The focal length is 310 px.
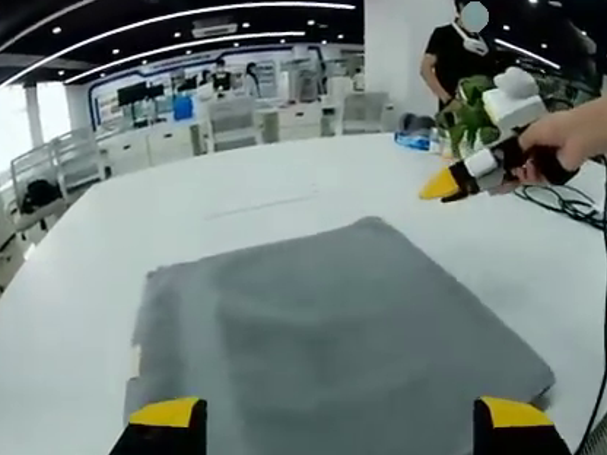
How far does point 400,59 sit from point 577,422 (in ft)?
11.962

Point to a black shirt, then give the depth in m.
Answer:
(458,47), 1.354 m

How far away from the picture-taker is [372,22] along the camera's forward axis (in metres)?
3.409

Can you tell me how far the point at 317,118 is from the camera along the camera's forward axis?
2818 millimetres

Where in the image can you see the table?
[57, 302]

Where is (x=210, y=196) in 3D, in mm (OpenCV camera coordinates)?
(-207, -72, 668)

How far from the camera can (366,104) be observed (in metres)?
2.818

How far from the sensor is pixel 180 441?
2.90 inches

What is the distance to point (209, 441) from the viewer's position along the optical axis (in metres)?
0.185

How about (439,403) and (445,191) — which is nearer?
(439,403)

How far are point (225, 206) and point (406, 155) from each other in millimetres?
585

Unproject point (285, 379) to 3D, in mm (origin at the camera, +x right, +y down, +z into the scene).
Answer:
(-19, 126, 237)

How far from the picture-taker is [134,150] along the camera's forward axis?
2.447 meters

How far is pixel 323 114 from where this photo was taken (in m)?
2.850

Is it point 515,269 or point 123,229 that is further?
point 123,229

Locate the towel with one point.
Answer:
(327, 360)

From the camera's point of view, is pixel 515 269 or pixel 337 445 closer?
pixel 337 445

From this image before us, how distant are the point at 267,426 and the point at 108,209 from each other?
72.2 cm

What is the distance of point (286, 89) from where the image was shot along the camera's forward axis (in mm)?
3507

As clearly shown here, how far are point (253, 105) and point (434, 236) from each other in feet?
8.725
